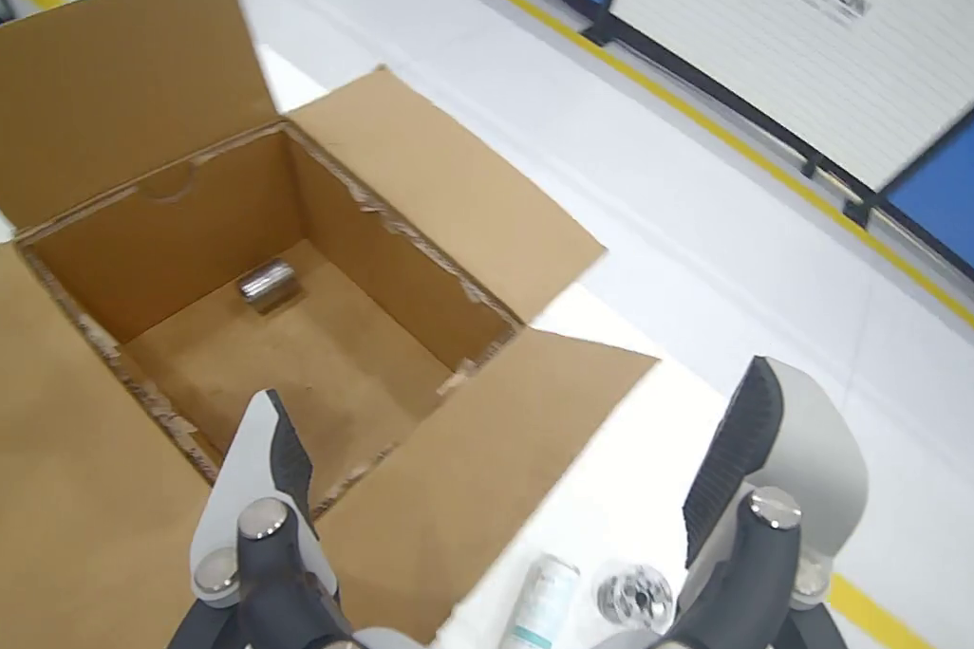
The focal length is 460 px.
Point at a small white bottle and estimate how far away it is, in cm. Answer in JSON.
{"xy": [542, 607], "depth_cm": 39.8}
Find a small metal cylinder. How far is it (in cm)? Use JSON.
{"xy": [267, 286], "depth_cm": 46.7}
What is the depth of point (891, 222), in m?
2.082
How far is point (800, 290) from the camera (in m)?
1.709
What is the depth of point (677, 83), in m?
2.188
